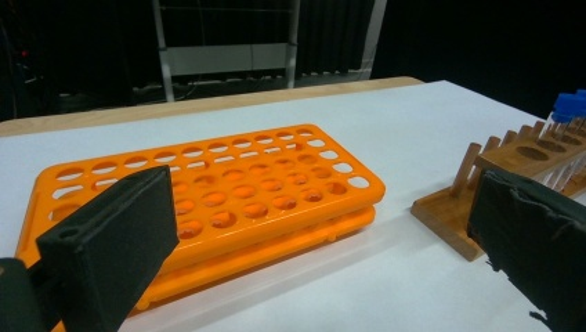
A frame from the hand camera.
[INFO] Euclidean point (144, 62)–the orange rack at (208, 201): 2.11 m
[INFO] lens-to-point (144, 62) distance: 1.98 m
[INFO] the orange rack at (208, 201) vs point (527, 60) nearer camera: the orange rack at (208, 201)
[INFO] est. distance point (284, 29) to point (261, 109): 1.96 m
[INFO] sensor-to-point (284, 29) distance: 2.19 m
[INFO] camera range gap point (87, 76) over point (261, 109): 1.13 m
